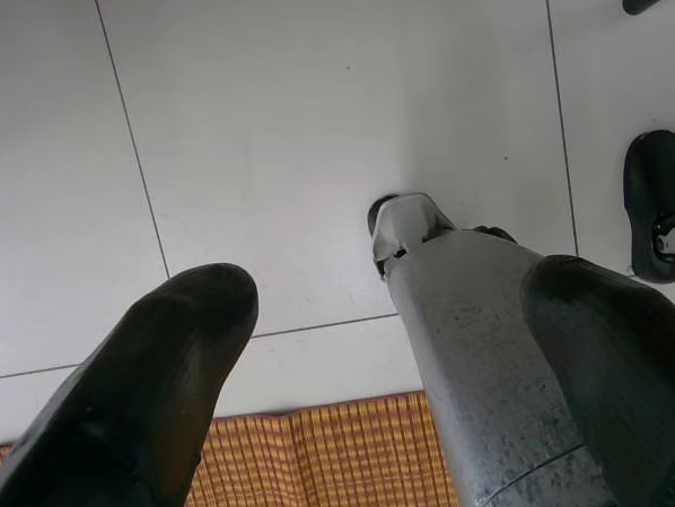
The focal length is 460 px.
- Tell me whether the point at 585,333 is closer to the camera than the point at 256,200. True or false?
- true
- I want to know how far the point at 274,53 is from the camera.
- 58.5 centimetres
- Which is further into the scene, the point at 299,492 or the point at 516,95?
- the point at 299,492
